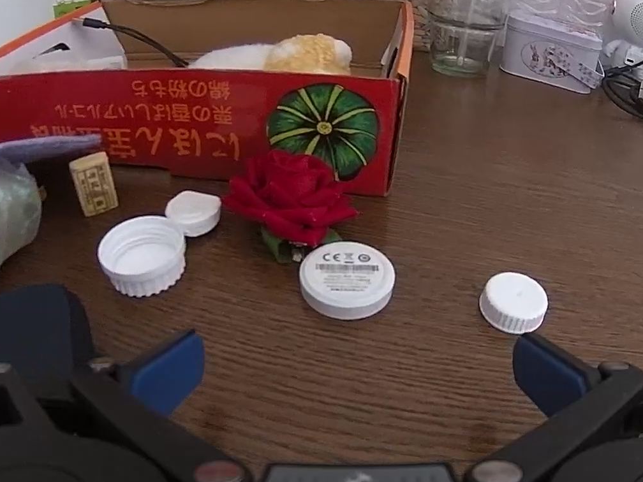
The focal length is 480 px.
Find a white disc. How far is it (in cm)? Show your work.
Location: (346, 277)
Endpoints: (299, 280), (395, 280)
Span in the image = 395 − 299 = 96 px
True span ≈ 4.1 cm
Depth = focal length × true span / span in the image = 480 × 4.1 / 96 = 20.5 cm
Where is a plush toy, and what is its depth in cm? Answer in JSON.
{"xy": [295, 53], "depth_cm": 29.2}
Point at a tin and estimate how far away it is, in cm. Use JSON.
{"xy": [549, 53], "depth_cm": 45.3}
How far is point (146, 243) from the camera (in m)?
0.205
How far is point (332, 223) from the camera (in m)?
0.248
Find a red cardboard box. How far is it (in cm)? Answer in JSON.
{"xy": [168, 119], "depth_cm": 24.8}
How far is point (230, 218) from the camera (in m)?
0.247
